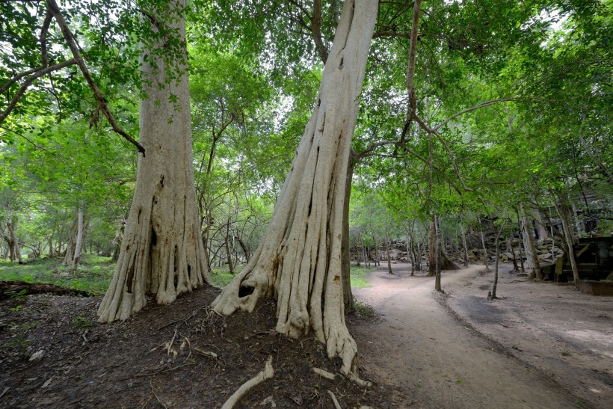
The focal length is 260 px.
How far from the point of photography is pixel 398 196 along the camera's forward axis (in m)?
7.45

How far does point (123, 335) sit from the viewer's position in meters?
3.16

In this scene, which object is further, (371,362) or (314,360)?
(371,362)

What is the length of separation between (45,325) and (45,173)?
4837 millimetres

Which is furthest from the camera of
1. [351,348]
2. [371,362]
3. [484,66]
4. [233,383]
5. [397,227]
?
[397,227]

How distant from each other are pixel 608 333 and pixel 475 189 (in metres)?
4.35

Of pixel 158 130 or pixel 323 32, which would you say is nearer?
pixel 158 130

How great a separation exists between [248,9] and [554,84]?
21.6 feet

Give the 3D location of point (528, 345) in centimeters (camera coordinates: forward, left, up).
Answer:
(527, -448, -286)

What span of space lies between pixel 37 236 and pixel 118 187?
2295 centimetres

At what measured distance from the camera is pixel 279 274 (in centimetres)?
344

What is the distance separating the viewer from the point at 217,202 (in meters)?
12.6

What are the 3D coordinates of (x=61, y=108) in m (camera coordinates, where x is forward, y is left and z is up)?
(3.05, 2.86, 1.12)

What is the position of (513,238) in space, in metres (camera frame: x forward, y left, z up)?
(25.19, -20.03, -3.32)

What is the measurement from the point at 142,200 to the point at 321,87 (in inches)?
130

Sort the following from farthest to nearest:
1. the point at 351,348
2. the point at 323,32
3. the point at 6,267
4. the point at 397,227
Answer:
the point at 397,227 → the point at 6,267 → the point at 323,32 → the point at 351,348

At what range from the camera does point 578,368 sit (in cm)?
425

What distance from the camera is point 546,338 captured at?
5.71 m

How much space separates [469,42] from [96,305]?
854 cm

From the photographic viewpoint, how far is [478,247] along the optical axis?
2884cm

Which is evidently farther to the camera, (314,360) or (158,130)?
(158,130)

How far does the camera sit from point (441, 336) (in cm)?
546

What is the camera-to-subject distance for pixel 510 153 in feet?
21.5
